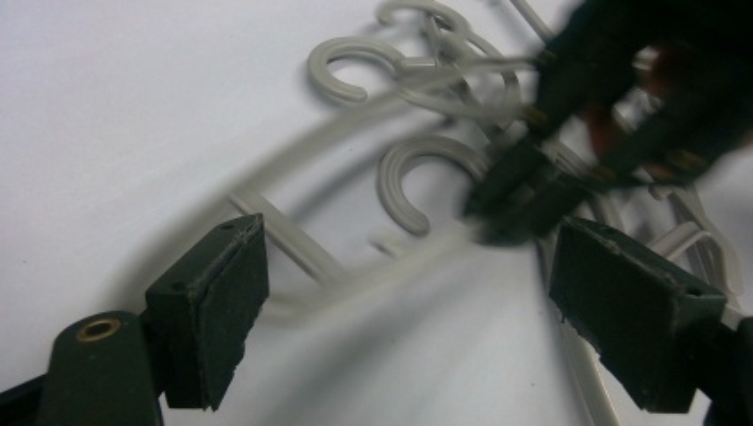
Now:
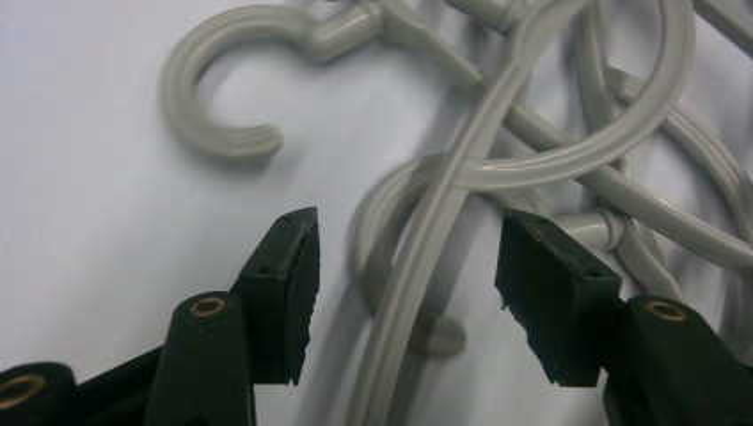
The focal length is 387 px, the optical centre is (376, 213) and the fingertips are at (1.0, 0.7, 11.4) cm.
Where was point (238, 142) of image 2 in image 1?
[345, 89]
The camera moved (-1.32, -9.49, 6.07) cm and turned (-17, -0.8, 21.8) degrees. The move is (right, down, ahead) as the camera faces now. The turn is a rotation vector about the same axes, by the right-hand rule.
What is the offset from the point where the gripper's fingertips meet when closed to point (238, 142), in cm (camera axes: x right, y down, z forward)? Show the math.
Same point in image 1: (345, 89)
Lens distortion: small
With the camera's turn undone = (345, 89) rotated by (17, 0.8, -21.8) degrees = (272, -28)
Parallax in y = -28 − 142 = -170 px
Pixels from centre = -28 − 213 = -241 px
Depth = (focal length × move down − pixels from centre × move ahead) ÷ parallax = (387 × (-9.49) − (-241) × 6.07) ÷ (-170) = (-3672.63 − (-1462.87)) ÷ (-170) = -2209.76 ÷ (-170) = 13.0 cm
Right of the camera = (x − centre x) × depth ÷ focal length = (238 − 376) × 13.0 ÷ 387 = -4.6 cm
Down from the camera = (y − centre y) × depth ÷ focal length = (142 − 213) × 13.0 ÷ 387 = -2.4 cm
From the fingertips = (right, down, depth) − fingertips = (-4.6, -2.4, 13.0) − (1.0, 0.7, 11.4) = (-5.6, -3.1, 1.6) cm
Would closing now pinch that exact spot? no
